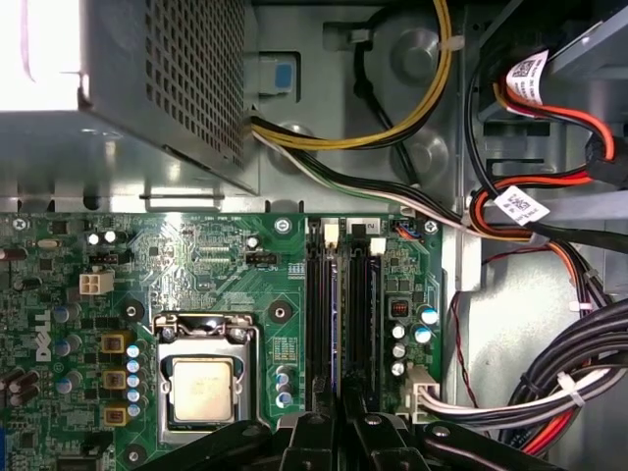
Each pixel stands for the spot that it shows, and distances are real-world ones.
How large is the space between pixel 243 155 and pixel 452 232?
10.9 centimetres

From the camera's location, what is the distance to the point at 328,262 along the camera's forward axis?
0.18 metres

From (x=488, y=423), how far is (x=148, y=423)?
0.524 feet

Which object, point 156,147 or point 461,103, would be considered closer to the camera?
point 156,147

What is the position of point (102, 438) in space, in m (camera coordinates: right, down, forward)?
(-0.107, 0.100, 0.195)

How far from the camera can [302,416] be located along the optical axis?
0.11 metres

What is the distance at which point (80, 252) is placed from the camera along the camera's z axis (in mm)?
194

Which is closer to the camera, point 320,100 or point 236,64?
point 236,64

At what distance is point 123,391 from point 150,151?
16.1cm

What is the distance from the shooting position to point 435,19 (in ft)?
0.64

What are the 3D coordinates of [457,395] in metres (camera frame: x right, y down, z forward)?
(0.075, 0.081, 0.201)

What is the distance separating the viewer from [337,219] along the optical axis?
189 mm

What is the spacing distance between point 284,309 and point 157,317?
2.45 inches

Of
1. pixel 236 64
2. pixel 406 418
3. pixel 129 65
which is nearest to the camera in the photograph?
pixel 129 65

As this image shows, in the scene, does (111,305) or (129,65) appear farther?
(111,305)

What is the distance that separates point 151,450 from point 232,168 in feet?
0.51

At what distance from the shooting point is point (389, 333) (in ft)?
0.60

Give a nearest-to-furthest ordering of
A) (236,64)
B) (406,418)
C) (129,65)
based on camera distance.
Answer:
(129,65) → (236,64) → (406,418)

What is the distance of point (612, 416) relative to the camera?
21.2 centimetres

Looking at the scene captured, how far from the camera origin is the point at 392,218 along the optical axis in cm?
19.2

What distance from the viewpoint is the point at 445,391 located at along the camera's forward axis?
199mm

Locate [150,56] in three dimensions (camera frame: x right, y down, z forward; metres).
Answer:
(-0.030, -0.034, 0.071)

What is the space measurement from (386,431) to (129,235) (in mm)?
155
